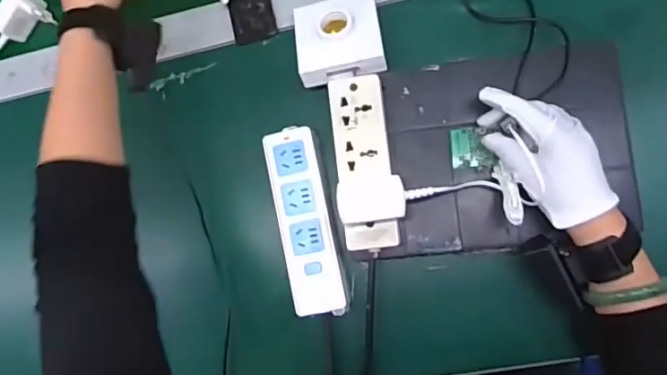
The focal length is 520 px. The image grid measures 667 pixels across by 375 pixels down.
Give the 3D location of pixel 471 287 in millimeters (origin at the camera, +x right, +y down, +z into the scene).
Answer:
(145, 105, 546)

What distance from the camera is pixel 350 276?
1.812 ft

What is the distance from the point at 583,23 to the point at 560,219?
0.208 metres

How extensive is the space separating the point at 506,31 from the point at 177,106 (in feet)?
1.184

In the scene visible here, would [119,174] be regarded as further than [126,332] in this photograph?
Yes

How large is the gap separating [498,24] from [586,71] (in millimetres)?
99

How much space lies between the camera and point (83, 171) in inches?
16.90

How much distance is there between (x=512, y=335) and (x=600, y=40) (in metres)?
0.303

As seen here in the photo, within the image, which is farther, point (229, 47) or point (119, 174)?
point (229, 47)

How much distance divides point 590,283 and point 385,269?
0.202m

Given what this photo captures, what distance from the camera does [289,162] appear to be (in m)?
0.541

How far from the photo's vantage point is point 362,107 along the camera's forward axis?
20.04 inches

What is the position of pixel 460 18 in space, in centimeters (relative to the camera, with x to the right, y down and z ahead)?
(13.4, -17.8, 54.8)

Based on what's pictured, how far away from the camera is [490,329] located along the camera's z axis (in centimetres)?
54.2

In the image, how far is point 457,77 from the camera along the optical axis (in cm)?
52.0

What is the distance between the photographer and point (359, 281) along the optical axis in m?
0.550

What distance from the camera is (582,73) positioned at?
0.500 meters

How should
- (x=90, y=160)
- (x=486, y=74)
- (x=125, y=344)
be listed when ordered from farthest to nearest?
(x=486, y=74) > (x=90, y=160) > (x=125, y=344)

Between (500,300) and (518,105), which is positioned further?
(500,300)

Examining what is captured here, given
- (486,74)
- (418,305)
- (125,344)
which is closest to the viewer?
(125,344)

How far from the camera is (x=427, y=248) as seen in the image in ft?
1.696

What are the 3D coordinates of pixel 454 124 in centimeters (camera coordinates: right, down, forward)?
(12.1, -6.3, 52.2)

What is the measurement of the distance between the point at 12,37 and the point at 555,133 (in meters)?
0.616
